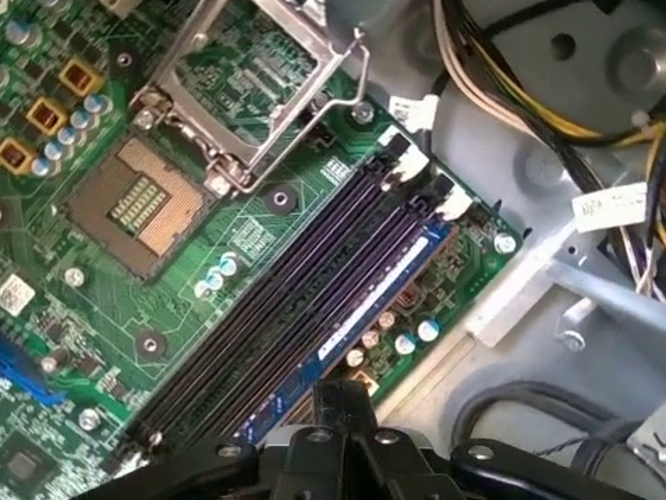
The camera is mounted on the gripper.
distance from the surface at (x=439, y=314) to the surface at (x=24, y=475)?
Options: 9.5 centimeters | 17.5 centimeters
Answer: 17.5 centimeters
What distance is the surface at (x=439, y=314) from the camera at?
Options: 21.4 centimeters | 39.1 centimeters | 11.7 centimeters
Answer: 21.4 centimeters
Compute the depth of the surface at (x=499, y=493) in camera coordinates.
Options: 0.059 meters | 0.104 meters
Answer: 0.104 meters
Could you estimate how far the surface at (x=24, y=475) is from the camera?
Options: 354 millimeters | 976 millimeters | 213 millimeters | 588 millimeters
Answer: 213 millimeters
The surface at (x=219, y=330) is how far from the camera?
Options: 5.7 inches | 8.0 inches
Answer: 8.0 inches
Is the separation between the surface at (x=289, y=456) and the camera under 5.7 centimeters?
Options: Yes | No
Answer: No
